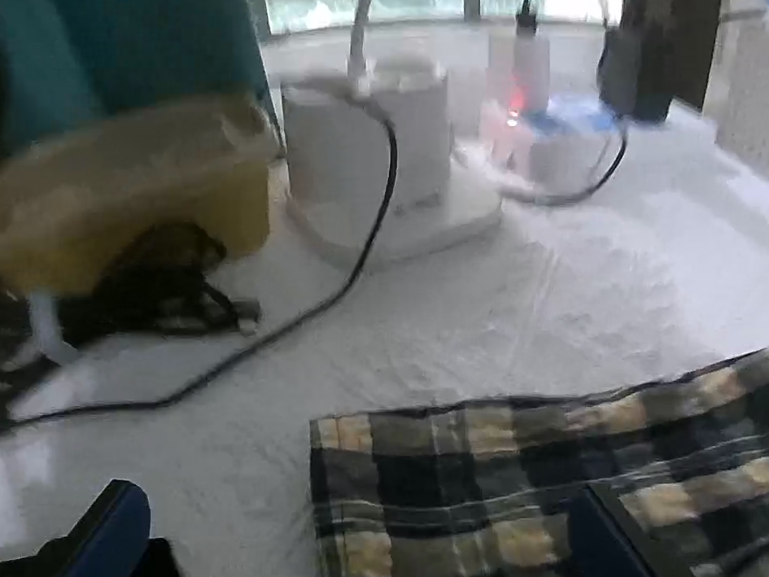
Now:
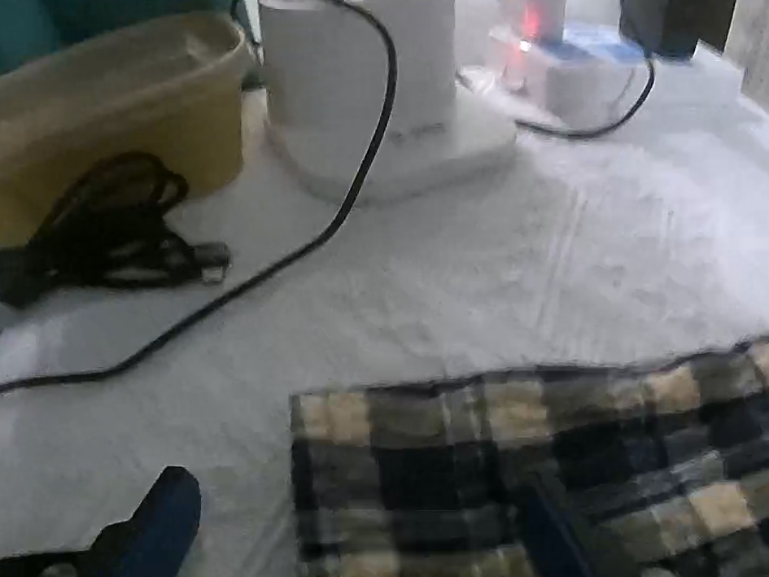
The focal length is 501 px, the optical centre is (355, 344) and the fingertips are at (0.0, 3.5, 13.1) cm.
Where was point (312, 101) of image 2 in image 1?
[328, 182]
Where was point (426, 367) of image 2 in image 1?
[420, 399]
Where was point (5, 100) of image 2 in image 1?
[61, 164]
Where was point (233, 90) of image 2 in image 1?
[262, 168]
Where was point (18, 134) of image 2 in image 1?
[79, 198]
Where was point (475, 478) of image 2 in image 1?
[456, 481]
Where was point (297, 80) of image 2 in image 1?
[314, 164]
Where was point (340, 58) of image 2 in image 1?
[350, 146]
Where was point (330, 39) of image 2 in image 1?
[342, 129]
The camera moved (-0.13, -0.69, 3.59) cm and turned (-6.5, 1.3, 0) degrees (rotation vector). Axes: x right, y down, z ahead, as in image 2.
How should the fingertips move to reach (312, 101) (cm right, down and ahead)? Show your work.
Match in image 1: (328, 182)
Lens distortion: too large to triangulate
Depth by eye: about 18.2 cm
Right of the camera: about -1.7 cm
Down from the camera: about -9.7 cm
From the fingertips = (right, down, depth) - fingertips = (-1.7, -9.7, 18.2) - (0.0, 3.5, 13.1) = (-1.7, -13.2, 5.1) cm
Between the fingers? no
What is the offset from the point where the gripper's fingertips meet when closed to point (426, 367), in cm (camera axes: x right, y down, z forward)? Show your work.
Match in image 1: (420, 399)
Lens distortion: small
Corrected for the turn = (420, 399) rotated by (6.5, -1.3, 0) degrees = (408, 342)
Parallax in y = 342 - 367 = -25 px
Pixels from centre = 342 - 344 = -2 px
Depth = (focal length * move down - pixels from centre * move ahead) / parallax = (501 * (-0.69) - (-2) * 3.59) / (-25) = (-345.69 - (-7.18)) / (-25) = -338.51 / (-25) = 13.5 cm
Right of the camera = (x - centre x) * depth / focal length = (426 - 355) * 13.5 / 501 = 1.9 cm
Down from the camera = (y - centre y) * depth / focal length = (367 - 344) * 13.5 / 501 = 0.6 cm
From the fingertips = (right, down, depth) - fingertips = (1.9, 0.6, 13.5) - (0.0, 3.5, 13.1) = (1.9, -2.9, 0.4) cm
Between the fingers? no
